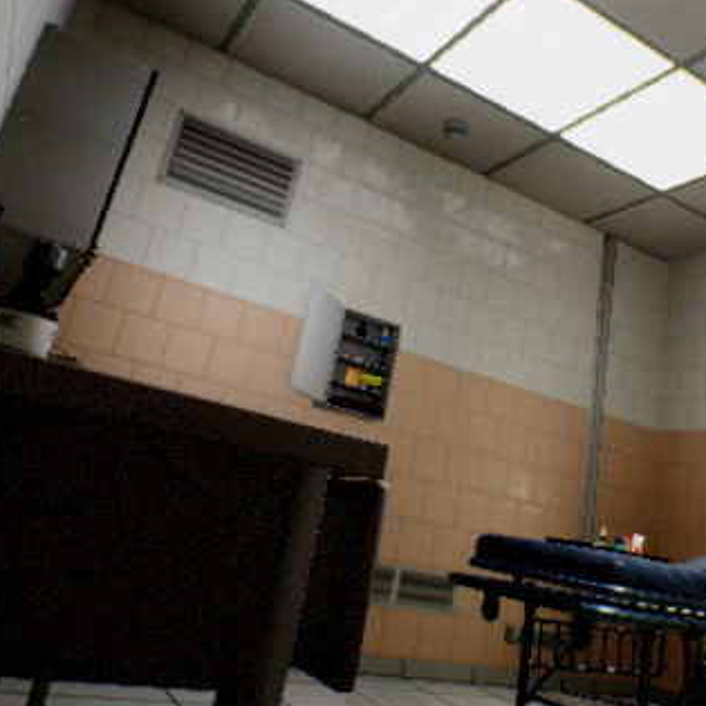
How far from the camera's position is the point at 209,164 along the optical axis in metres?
4.20

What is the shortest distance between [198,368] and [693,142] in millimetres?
3225

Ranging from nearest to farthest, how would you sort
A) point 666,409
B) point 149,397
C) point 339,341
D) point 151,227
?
point 149,397, point 151,227, point 339,341, point 666,409

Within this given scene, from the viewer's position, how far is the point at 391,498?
14.7 feet

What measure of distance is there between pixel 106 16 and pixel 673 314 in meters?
4.67

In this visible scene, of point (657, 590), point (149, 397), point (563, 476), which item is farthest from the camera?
point (563, 476)

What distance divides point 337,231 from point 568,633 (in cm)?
305

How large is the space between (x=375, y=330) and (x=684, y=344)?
268 cm

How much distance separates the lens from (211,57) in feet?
14.1

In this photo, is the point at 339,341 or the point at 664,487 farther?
the point at 664,487

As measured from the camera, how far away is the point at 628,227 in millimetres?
5382

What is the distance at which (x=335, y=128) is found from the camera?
4604 mm

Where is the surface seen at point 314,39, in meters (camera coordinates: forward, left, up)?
(3.96, 0.21, 1.81)

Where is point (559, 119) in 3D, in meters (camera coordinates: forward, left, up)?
(4.19, -1.28, 1.45)

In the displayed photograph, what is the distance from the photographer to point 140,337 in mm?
3949

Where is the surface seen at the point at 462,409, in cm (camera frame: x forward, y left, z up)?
(480, -75, -35)

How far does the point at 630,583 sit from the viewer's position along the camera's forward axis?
251cm

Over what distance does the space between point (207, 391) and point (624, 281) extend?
346 cm

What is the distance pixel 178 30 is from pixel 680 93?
2933 mm

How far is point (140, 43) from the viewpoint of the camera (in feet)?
13.5

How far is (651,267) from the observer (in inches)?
228

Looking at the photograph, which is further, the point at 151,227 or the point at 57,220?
the point at 151,227

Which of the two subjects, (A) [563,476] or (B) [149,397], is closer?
(B) [149,397]
